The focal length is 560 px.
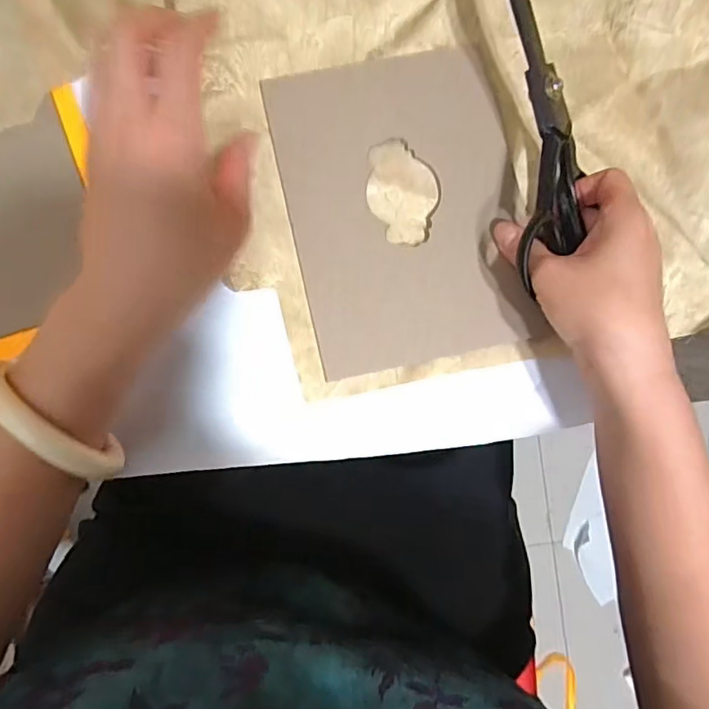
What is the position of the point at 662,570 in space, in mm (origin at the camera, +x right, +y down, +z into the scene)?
(163, 115, 297)

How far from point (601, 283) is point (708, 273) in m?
0.143

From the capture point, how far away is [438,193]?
0.367m

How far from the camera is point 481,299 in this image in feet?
1.174

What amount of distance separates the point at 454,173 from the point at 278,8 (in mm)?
157

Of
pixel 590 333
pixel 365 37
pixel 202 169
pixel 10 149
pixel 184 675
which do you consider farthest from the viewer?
pixel 365 37

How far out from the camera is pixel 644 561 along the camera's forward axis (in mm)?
305

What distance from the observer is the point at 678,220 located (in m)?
0.390

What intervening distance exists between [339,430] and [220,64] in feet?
0.792

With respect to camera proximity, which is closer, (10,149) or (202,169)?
(202,169)

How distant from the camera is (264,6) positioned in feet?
1.191

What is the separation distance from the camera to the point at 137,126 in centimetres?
24.8

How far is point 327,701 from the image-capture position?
0.216 m

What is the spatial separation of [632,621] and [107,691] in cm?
28.3

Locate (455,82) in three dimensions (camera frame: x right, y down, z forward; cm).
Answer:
(6.8, -18.2, 37.6)

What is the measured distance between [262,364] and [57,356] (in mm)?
120

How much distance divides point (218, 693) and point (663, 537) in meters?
0.231

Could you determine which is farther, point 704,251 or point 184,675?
point 704,251

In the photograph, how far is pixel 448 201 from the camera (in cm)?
36.6

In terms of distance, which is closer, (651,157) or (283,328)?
(283,328)

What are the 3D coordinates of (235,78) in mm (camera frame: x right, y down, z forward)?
(-77, -178, 361)

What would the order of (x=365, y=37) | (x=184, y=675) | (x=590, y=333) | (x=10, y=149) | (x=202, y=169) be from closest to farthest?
(x=184, y=675) < (x=202, y=169) < (x=590, y=333) < (x=10, y=149) < (x=365, y=37)

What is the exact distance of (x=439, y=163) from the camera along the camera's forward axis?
0.368m
